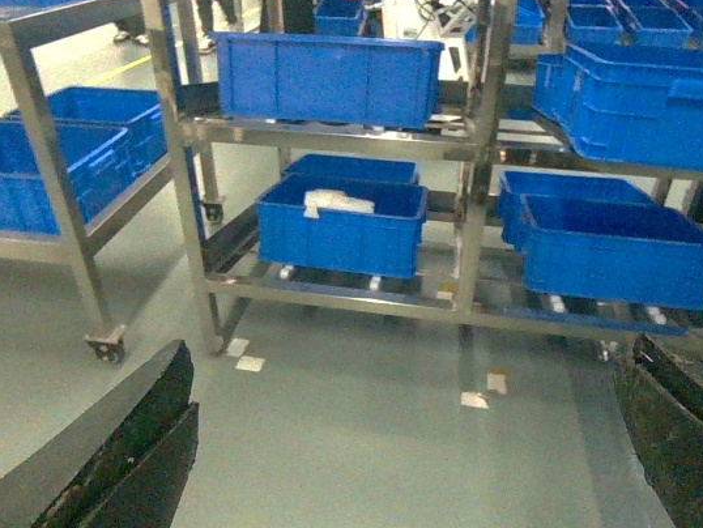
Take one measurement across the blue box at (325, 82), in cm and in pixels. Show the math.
True size ≈ 16.6 cm
Opposite edges: (323, 121), (328, 39)
Size in the image = √((328 − 323)² + (121 − 39)²) = 82 px
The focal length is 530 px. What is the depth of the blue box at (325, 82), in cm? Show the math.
Depth = focal length × true size / size in the image = 530 × 16.6 / 82 = 107.3 cm
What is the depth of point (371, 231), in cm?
131.5
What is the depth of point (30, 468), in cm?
6.7
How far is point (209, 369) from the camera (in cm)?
143.5
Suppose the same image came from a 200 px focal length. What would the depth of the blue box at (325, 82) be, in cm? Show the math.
Depth = focal length × true size / size in the image = 200 × 16.6 / 82 = 40.5 cm
